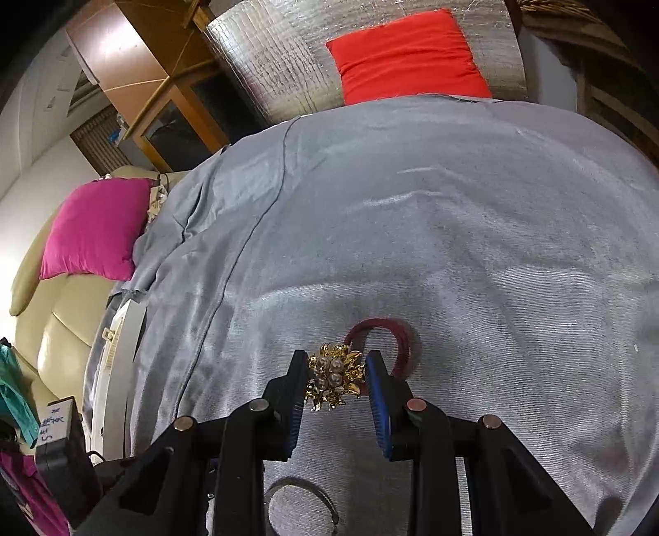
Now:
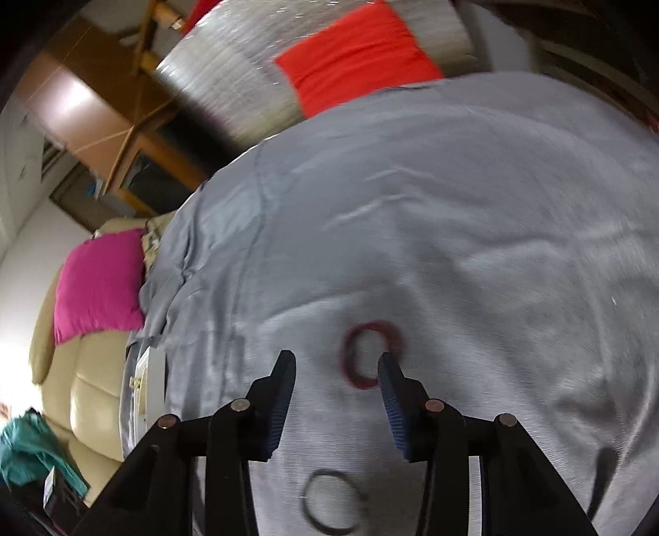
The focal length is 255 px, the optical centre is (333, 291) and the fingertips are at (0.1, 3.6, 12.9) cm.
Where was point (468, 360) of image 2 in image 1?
[489, 381]
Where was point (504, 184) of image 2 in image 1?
[547, 207]
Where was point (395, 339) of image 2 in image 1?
[409, 342]
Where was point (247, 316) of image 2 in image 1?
[242, 287]
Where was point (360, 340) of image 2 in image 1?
[369, 337]
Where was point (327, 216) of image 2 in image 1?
[353, 200]
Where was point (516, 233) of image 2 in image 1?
[555, 258]
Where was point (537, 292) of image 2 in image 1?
[569, 322]
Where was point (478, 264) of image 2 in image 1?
[513, 280]
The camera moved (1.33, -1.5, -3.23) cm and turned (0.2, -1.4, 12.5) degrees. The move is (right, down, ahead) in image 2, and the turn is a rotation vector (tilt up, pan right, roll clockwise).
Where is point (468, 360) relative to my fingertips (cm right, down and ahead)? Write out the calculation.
Same point in image 1: (489, 381)
Lens distortion: too large to triangulate
Estimated depth ≈ 15.8 cm
Right of the camera ≈ 9.6 cm
Down from the camera ≈ 4.9 cm
From the fingertips = (right, down, depth) - fingertips = (9.6, 4.9, 15.8) - (0.1, 3.6, 12.9) = (9.5, 1.3, 2.9) cm
Is that point where the fingertips would close? no
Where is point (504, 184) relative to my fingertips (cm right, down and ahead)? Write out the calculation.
Same point in image 1: (547, 207)
Lens distortion: too large to triangulate
Estimated depth ≈ 20.0 cm
Right of the camera ≈ 17.5 cm
Down from the camera ≈ -11.0 cm
From the fingertips = (right, down, depth) - fingertips = (17.5, -11.0, 20.0) - (0.1, 3.6, 12.9) = (17.4, -14.6, 7.1) cm
Is that point where the fingertips would close? no
